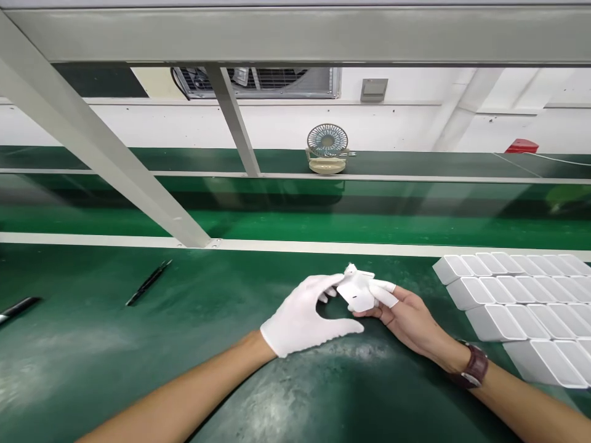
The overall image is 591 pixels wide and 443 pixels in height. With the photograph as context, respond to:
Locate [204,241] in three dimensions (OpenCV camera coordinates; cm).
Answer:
(-21.8, 6.6, 50.5)

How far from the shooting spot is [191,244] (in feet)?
1.610

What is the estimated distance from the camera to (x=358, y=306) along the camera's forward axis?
0.268m

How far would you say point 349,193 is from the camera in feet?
2.953

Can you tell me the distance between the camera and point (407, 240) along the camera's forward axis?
17.79 inches

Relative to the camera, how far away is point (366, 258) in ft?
1.354

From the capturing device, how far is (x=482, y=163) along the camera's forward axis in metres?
1.037

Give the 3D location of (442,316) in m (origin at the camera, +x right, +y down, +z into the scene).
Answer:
(0.255, 0.218, 0.299)

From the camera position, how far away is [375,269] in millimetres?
388

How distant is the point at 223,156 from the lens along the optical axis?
1.235 meters

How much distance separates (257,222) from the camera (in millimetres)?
565

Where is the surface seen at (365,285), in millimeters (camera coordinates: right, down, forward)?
(109, 132, 287)

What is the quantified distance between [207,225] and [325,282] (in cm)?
42.3

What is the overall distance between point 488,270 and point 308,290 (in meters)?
0.336
